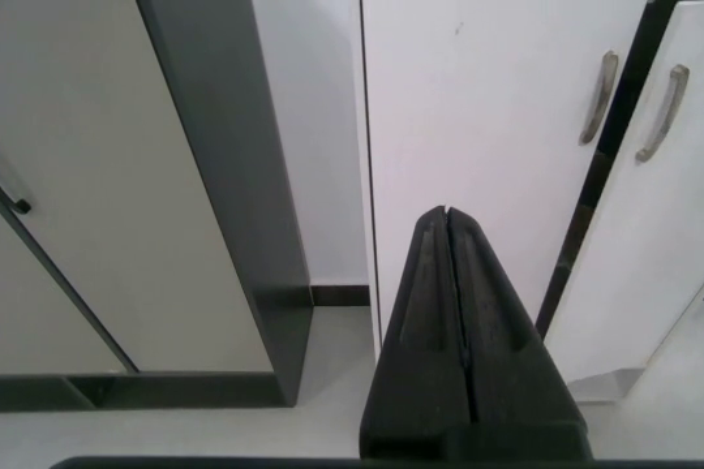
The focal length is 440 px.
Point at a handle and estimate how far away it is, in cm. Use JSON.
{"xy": [612, 59], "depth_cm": 38.8}
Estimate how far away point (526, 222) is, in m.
0.529
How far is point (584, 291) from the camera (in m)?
0.631
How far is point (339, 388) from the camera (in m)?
0.918
